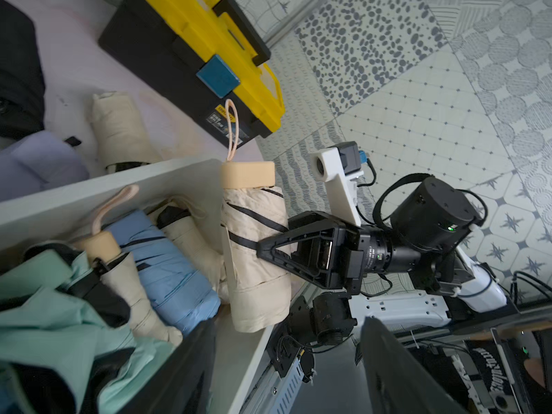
Give me the depth of the spot at pixel (433, 386). (Unit: mm) Roughly is fine. Write numbers in words. -> Sixty-one millimetres.
depth of the spot at pixel (497, 28)
(Unit: mm) Roughly is fine. Write numbers in words. -> Five hundred thirty-three millimetres.
dist the spot at pixel (497, 28) to the spot at pixel (346, 133)? (Unit: mm) Roughly is fine. Write numbers in words. -> Four hundred twenty-three millimetres.
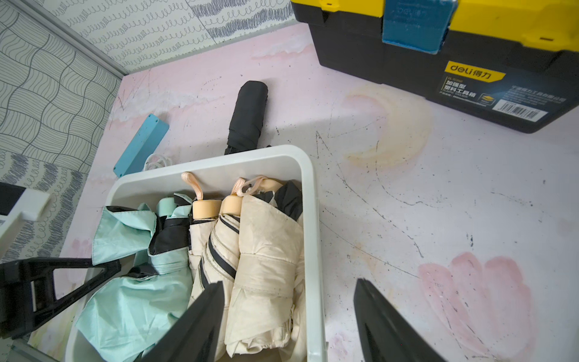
Give me the depth of the spot at pixel (423, 146). (Unit: mm) Roughly is fine. Write numbers in words. -> Two hundred ninety-eight millimetres.
depth of the spot at pixel (157, 164)
(Unit: mm) Roughly is fine. Write numbers in words. -> Four hundred forty-six millimetres.
dist the spot at pixel (193, 176) to the spot at pixel (396, 326)? (Unit: mm) Roughly is fine. Write numbers in words. -> Two hundred forty-two millimetres.
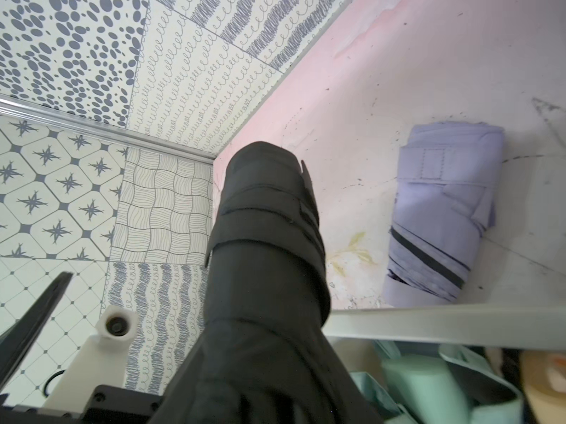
Give me the depth of the spot at pixel (334, 340). (Unit: mm) Roughly is fine. Write numbers in words. -> One hundred seventy-two millimetres.
depth of the spot at pixel (381, 226)
(Unit: mm) Roughly is fine. Write numbers in words. -> Two hundred eighty-seven millimetres.
dist the spot at pixel (388, 347) to the spot at pixel (381, 226)? (Unit: mm) Roughly is fine. Write numbers in words. -> One hundred forty-four millimetres.
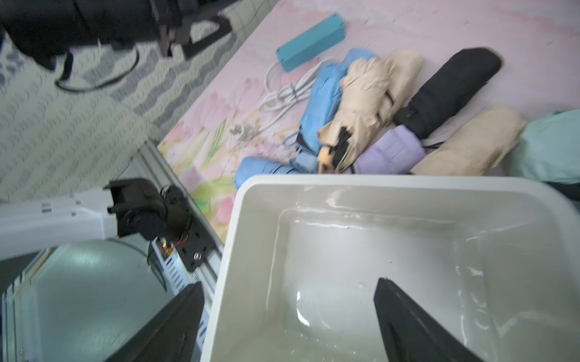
Give me the depth of the spot at pixel (199, 88). (Unit: mm) Roughly is fine. Write numbers in words. -> Six hundred twenty-eight millimetres.
depth of the spot at pixel (149, 336)
(Unit: mm) Roughly is fine. Write numbers in words. -> Sixty-three millimetres.
dist the spot at pixel (391, 325) to the spot at pixel (309, 35)? (Unit: mm) Roughly is fine. Write numbers in words. -> Five hundred twenty-four millimetres.
